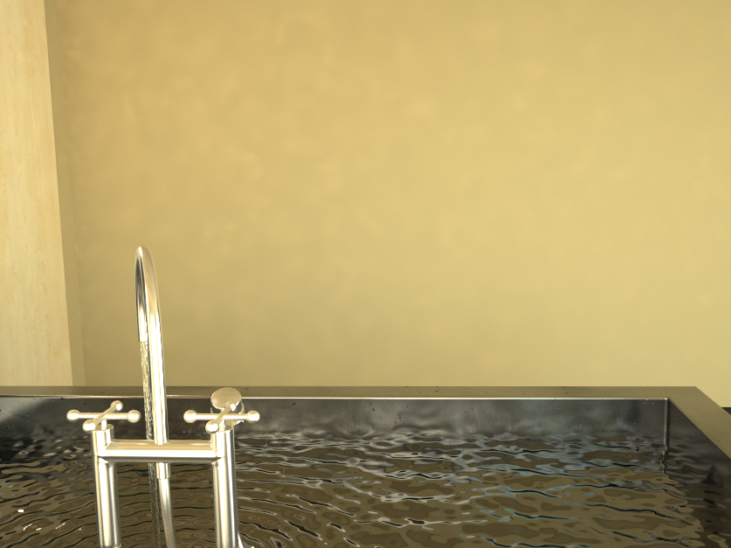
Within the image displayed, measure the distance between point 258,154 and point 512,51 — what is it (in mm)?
1478

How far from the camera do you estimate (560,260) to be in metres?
4.22

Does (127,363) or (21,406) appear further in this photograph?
(127,363)

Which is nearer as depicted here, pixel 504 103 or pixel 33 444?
pixel 33 444

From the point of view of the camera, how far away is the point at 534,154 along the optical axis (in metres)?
4.16

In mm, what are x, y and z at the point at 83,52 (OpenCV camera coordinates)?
(-1587, -1243, 4314)

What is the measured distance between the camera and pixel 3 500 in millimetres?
1639

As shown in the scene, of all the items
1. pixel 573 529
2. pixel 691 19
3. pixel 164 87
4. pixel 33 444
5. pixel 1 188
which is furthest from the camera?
pixel 164 87

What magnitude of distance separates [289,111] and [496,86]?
113 cm

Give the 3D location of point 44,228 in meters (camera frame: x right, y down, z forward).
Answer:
(-1.71, -0.24, 4.09)

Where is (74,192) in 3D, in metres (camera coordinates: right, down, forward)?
(-1.67, -0.47, 4.42)

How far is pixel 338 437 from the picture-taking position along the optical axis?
1.97 meters

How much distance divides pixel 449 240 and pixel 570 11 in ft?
4.42

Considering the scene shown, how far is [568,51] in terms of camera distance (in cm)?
408

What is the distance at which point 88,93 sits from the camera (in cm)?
434

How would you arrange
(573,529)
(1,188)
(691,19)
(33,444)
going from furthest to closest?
(691,19)
(1,188)
(33,444)
(573,529)

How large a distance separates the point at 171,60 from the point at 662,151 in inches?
106

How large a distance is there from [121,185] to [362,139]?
55.3 inches

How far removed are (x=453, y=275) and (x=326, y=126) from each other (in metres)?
1.08

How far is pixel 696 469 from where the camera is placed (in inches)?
66.0

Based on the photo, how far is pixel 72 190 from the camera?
4.42 m

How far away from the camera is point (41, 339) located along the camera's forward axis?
4.04 m
